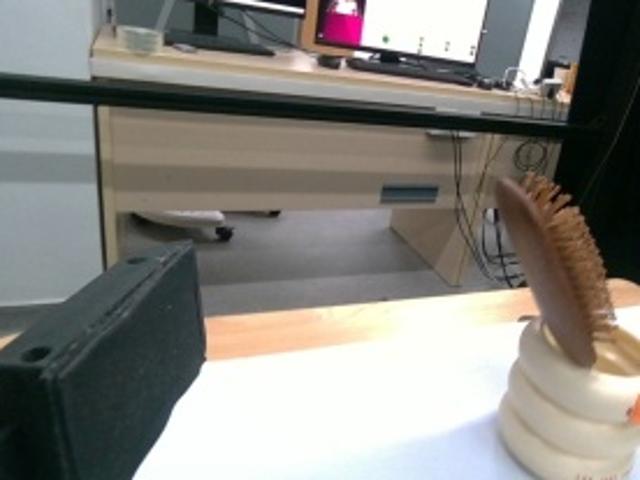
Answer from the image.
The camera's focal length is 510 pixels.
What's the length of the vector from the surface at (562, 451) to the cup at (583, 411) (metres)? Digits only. 0.04
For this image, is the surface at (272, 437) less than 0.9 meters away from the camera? yep
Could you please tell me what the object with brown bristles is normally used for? It is normally used for brushing and detangling hair.
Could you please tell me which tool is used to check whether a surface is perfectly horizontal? A spirit level.
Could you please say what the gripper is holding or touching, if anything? The gripper does not appear to be holding anything.
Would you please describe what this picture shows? A brown hairbrush stands in a cream ringed cup on a white-topped surface, with a black gripper part at the left and an office desk with computer screens and cables in the background.
